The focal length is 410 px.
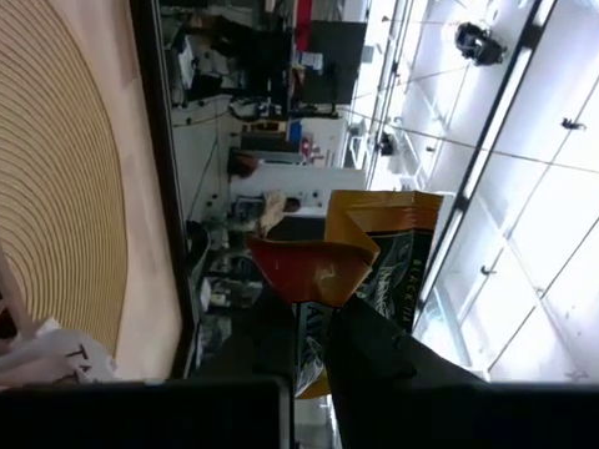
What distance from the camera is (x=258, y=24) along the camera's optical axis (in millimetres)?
2816

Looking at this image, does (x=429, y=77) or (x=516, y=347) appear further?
(x=429, y=77)

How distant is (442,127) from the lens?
4.38m

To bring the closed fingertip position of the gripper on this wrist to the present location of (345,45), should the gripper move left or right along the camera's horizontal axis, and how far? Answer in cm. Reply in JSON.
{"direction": "right", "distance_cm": 33.4}

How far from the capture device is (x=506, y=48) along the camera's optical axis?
3.50 meters

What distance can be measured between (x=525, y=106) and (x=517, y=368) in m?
2.12

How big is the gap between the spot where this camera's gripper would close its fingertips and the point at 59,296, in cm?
28.3

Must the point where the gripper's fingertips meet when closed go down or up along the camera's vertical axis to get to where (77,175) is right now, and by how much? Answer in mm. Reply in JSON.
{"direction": "up", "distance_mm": 60}

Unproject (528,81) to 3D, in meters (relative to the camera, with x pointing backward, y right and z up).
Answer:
(-3.289, 1.802, 1.128)

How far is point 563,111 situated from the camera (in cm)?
295.3

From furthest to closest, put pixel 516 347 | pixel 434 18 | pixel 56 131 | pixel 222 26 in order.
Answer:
pixel 434 18, pixel 516 347, pixel 222 26, pixel 56 131

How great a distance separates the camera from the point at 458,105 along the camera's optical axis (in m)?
4.13

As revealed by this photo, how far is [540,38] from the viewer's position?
10.355 ft

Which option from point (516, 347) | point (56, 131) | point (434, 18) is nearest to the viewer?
point (56, 131)

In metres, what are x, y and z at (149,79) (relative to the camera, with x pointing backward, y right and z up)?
(-0.429, -0.164, 0.158)

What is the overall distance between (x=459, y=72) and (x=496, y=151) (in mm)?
890

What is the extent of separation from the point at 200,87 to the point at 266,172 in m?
1.19

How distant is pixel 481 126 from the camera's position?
3833 mm

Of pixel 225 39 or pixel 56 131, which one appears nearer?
pixel 56 131

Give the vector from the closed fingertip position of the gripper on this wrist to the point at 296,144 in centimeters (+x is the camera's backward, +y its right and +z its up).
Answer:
(-385.6, -4.2, 80.5)

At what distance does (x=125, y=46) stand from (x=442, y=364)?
1.344ft

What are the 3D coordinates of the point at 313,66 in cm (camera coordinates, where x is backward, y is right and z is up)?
(-311.8, 10.4, 121.0)

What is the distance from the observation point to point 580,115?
109.60 inches

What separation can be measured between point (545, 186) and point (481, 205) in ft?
2.65

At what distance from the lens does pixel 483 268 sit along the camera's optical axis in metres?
3.83

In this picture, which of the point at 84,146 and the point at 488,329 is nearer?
the point at 84,146

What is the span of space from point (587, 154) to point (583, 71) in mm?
558
